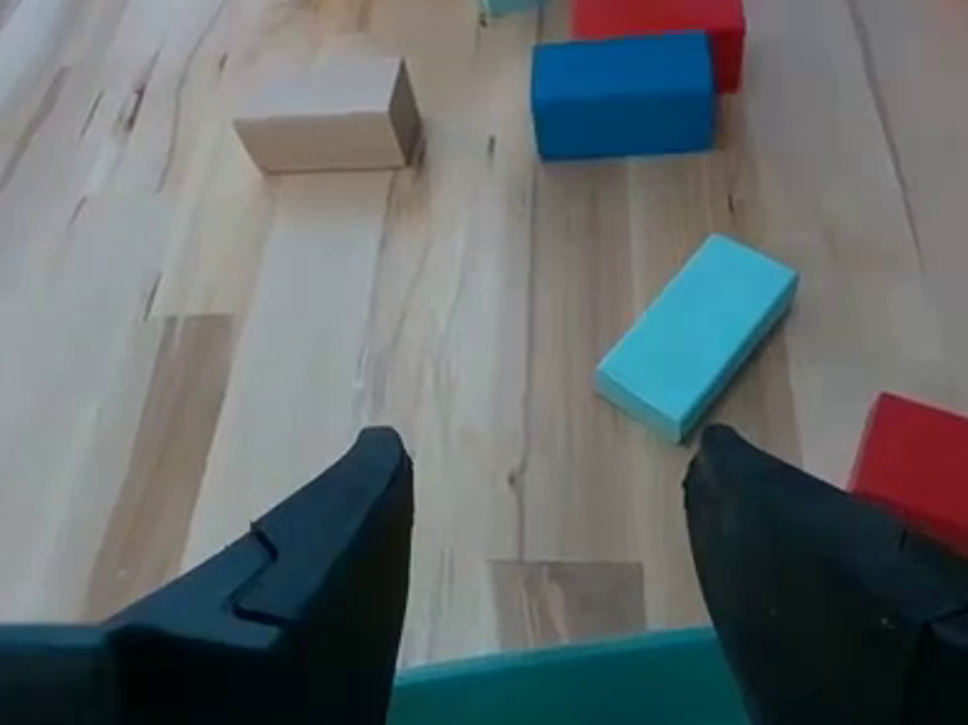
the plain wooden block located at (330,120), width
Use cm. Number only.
4.0
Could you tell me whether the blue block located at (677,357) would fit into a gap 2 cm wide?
No.
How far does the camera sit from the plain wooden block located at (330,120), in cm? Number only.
28.4
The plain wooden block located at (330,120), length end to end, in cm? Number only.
6.5
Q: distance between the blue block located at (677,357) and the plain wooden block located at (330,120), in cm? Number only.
14.8
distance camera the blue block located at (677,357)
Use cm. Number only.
22.3
